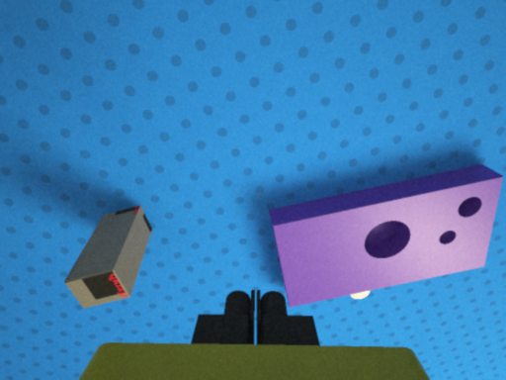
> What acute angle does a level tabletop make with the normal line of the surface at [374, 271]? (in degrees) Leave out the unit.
90
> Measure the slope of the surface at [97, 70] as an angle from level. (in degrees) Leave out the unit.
0
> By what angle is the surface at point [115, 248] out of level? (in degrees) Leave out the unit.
90
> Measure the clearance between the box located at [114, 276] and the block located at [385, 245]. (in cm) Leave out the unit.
10.9
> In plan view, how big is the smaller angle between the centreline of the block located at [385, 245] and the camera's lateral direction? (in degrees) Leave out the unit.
11
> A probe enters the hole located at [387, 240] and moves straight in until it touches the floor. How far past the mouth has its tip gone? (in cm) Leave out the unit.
2.3
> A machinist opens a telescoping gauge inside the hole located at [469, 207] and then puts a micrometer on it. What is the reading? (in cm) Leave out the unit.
2.1
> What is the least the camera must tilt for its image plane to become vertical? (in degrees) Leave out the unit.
61
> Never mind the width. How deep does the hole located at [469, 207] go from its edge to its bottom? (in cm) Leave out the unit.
1.6
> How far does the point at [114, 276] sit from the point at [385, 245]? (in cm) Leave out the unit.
24.8
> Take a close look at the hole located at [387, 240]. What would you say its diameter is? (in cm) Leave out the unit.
4.3
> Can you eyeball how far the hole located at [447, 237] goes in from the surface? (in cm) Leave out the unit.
0.8
